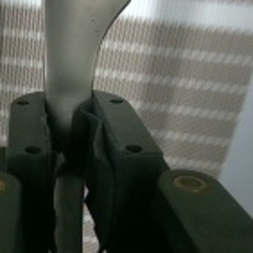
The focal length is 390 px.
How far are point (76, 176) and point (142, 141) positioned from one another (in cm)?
2.7

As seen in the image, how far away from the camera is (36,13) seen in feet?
0.571

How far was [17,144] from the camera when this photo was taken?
8.3cm

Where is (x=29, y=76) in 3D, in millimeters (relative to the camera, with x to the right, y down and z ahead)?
(-47, -24, 184)

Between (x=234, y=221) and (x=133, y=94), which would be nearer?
(x=234, y=221)

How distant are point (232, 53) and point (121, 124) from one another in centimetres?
11.0

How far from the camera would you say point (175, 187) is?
79mm

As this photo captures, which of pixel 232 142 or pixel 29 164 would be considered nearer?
pixel 29 164

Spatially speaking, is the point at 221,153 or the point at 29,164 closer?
the point at 29,164

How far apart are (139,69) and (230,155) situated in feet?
0.206

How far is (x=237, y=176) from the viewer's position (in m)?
0.209

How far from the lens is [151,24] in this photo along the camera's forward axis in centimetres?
17.9

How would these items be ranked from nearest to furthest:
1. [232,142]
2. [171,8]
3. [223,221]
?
[223,221]
[171,8]
[232,142]

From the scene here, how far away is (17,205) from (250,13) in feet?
0.486

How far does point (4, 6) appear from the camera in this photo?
0.562ft

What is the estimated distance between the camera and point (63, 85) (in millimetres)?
99

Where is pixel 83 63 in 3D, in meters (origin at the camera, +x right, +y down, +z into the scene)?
(-0.011, -0.016, 0.098)

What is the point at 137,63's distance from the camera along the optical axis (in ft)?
0.606

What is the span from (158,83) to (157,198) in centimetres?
11.4

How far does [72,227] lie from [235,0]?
126mm

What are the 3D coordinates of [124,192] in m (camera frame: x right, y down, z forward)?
(-0.001, 0.014, 0.082)

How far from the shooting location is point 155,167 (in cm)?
8.4

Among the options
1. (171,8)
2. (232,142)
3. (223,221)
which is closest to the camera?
(223,221)
